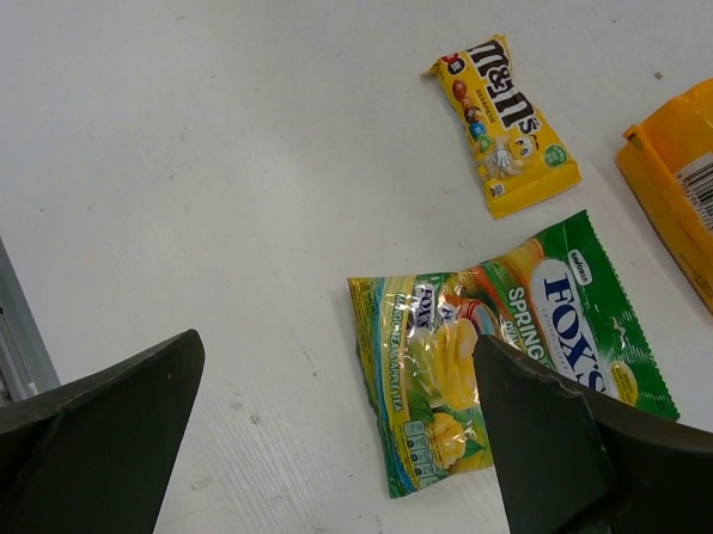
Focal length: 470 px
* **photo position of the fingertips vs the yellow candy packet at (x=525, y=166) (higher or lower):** lower
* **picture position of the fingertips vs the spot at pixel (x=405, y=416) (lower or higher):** higher
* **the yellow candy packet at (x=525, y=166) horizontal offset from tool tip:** 11.8 centimetres to the right
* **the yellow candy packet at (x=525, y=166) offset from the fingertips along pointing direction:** 18.3 centimetres
